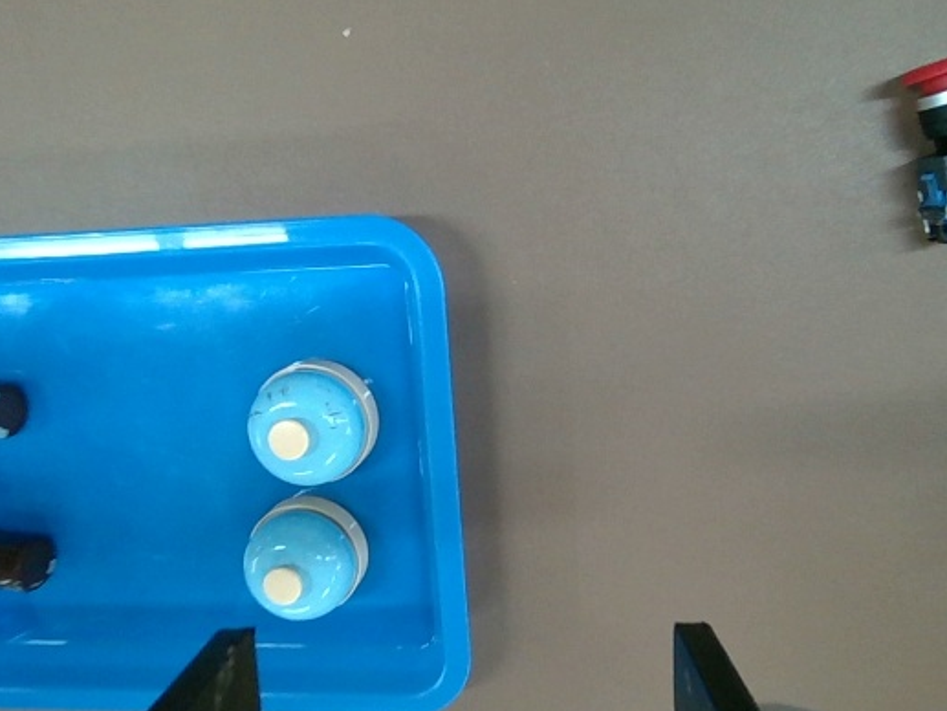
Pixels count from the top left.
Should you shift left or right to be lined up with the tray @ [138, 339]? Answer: Left, that's it.
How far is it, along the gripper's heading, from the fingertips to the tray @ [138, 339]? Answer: That'd be 0.225 meters.
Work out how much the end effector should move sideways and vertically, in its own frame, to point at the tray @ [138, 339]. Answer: You'd move 0.188 meters left and 0.056 meters up.
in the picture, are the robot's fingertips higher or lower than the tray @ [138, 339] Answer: In the picture, the robot's fingertips appear lower than the tray @ [138, 339].
